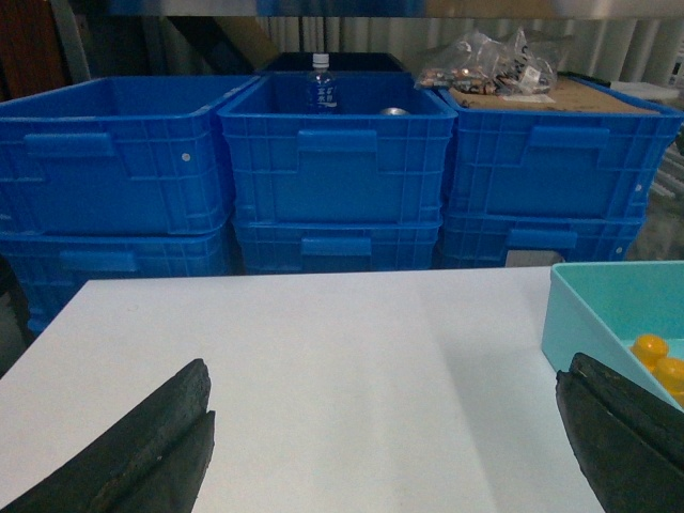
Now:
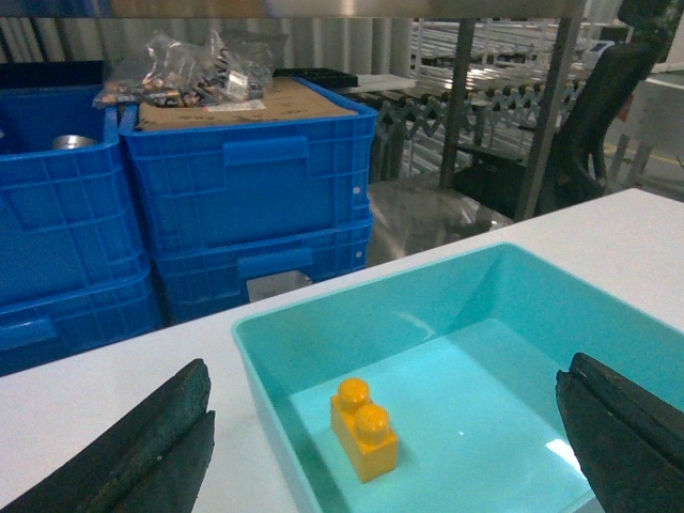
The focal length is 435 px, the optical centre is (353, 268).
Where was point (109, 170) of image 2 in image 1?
[447, 135]
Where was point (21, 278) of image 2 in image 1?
[363, 206]
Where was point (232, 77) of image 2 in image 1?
[527, 72]
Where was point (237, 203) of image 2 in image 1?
[526, 180]
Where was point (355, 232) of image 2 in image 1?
[624, 227]
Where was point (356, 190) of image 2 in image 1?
[638, 187]
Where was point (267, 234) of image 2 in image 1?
[541, 212]
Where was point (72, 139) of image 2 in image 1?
[393, 111]
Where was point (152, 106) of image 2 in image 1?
[458, 91]
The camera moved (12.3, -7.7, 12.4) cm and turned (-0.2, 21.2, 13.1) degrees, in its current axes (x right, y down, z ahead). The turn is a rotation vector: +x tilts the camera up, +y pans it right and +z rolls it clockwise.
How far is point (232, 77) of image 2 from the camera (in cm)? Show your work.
Same point in image 1: (527, 72)
Lens distortion: small
With the camera's turn undone = (527, 72) rotated by (0.2, -21.2, -13.1) degrees = (314, 66)
Parallax in x = 314 - 232 = 82 px
Pixels from centre = 314 - 353 = -39 px
Depth = (focal length × move right - pixels from centre × move ahead) / parallax = (435 × 12.3 - (-39) × 12.4) / 82 = (5350.5 - (-483.6)) / 82 = 5834.1 / 82 = 71.1 cm
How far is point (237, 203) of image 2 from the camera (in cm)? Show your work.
Same point in image 1: (526, 180)
Lens distortion: small
With the camera's turn undone = (526, 180) rotated by (0.2, -21.2, -13.1) degrees = (336, 167)
Parallax in x = 336 - 237 = 99 px
Pixels from centre = 336 - 353 = -17 px
Depth = (focal length × move right - pixels from centre × move ahead) / parallax = (435 × 12.3 - (-17) × 12.4) / 99 = (5350.5 - (-210.8)) / 99 = 5561.3 / 99 = 56.2 cm
